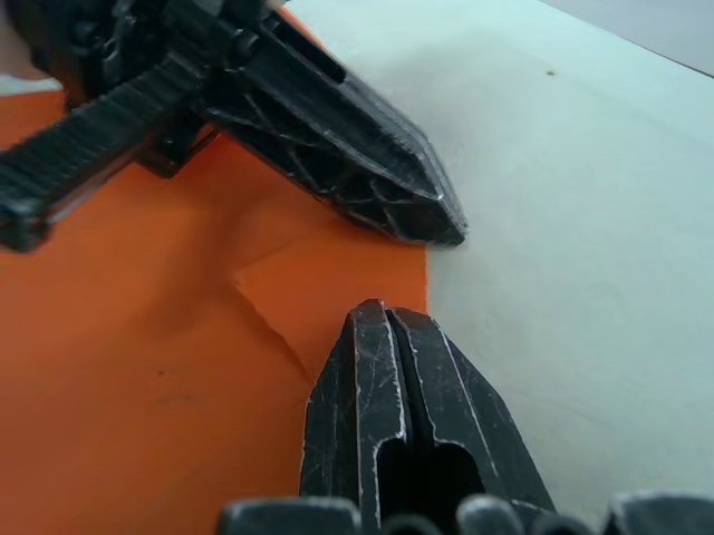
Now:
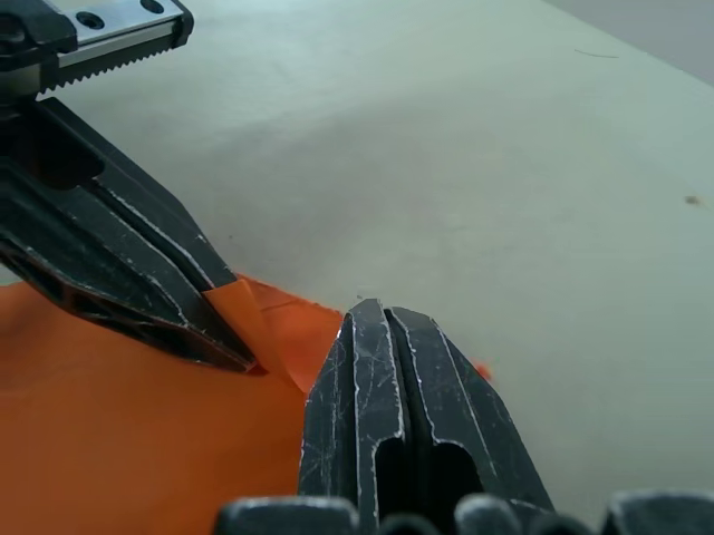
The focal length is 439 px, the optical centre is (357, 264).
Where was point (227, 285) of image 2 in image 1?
moved
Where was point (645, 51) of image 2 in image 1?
out of view
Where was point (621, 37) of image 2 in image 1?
out of view
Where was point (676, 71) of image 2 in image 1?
out of view
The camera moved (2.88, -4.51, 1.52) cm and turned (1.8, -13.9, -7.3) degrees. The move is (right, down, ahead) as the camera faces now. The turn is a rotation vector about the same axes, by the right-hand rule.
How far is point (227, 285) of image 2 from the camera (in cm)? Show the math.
In image 1: it moved, so can't triangulate
Depth by eye ≈ 10.2 cm
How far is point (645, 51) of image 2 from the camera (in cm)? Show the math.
In image 1: out of view, so can't triangulate
Depth by eye ≈ 28.2 cm
